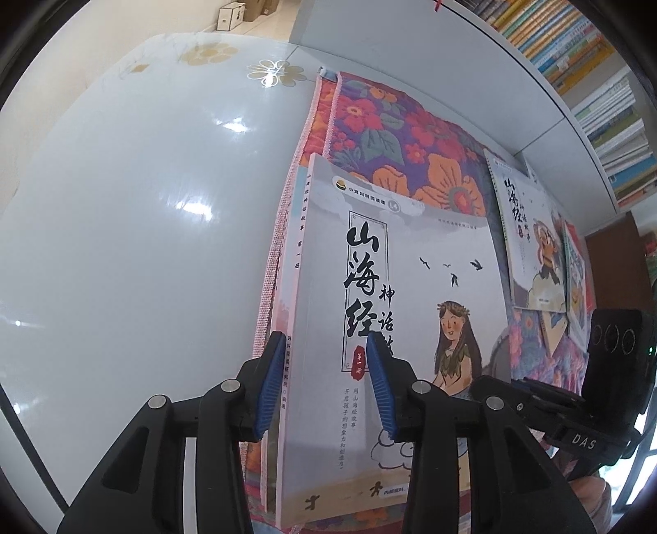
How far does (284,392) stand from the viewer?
0.348ft

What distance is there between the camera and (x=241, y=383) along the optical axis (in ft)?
0.247

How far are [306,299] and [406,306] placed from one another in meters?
0.063

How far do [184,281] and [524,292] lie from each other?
34.5 cm

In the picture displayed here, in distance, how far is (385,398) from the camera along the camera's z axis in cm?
7.8

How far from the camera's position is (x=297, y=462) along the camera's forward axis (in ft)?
0.320

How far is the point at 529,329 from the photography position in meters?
0.230

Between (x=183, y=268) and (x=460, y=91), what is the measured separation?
481mm

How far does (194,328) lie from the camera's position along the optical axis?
0.144 metres

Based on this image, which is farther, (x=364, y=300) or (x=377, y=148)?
(x=377, y=148)

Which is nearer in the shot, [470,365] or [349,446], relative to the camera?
[349,446]

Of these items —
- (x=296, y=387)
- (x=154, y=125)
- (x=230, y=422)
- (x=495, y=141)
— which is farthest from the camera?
(x=495, y=141)

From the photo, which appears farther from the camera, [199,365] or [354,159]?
[354,159]

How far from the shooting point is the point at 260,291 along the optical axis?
16.4cm

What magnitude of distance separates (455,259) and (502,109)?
15.64 inches

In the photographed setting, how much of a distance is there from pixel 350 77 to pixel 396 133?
0.384 ft

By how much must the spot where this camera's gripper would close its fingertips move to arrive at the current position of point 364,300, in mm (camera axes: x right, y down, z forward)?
(22, -20, 9)

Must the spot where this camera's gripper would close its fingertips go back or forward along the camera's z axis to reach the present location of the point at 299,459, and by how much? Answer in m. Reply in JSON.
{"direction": "back", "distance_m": 0.032}

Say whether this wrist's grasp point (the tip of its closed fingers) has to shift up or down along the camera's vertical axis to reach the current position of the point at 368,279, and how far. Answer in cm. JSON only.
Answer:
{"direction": "up", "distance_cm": 3.1}

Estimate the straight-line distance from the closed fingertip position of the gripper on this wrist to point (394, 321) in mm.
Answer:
43

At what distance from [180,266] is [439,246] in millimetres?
184

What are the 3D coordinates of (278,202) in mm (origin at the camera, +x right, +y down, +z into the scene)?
(-36, -55, 185)

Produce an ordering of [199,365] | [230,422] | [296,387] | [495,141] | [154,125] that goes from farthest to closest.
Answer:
[495,141], [154,125], [199,365], [296,387], [230,422]

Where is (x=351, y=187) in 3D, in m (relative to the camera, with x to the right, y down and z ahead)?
(0.018, -0.057, 0.158)

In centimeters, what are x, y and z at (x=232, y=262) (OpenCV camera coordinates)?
(-6.3, -0.8, 16.3)

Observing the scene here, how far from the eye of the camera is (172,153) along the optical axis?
0.172 metres

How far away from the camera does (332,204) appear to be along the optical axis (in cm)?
14.8
